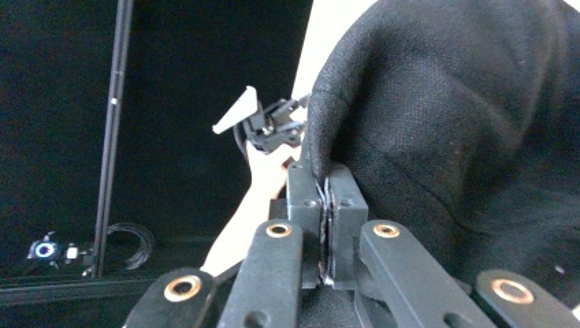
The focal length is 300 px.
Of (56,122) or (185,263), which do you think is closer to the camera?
(56,122)

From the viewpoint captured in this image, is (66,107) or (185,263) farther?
(185,263)

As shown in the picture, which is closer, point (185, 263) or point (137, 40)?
point (137, 40)

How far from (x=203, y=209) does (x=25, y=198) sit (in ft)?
2.202

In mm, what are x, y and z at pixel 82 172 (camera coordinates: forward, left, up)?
(1166, 816, -36)

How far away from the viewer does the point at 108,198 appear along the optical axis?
3.964ft

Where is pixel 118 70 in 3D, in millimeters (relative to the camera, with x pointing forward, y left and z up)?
(1063, 616, 336)

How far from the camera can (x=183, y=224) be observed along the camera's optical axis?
141.5cm

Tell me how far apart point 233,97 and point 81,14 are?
58.5 cm

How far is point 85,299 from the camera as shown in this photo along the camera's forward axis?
4.070ft

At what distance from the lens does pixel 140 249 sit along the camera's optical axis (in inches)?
54.11

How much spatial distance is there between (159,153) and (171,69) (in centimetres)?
35.4

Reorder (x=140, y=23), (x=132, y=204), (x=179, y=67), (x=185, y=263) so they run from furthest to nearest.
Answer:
(x=185, y=263) → (x=132, y=204) → (x=179, y=67) → (x=140, y=23)

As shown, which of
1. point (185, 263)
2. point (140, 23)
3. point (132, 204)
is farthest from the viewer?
point (185, 263)

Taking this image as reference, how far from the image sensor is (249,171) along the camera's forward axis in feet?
4.716

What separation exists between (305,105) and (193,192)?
3.323ft

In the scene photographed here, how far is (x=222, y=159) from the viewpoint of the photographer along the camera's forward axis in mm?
1366

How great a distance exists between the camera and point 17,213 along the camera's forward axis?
1.134m

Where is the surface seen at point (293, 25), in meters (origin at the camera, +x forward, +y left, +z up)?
(1.268, -0.017, 0.592)

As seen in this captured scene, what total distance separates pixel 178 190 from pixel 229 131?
1.156ft

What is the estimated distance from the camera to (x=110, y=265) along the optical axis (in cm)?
133.9

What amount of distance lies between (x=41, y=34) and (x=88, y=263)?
90.1 centimetres

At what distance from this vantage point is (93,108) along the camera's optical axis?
1101 millimetres
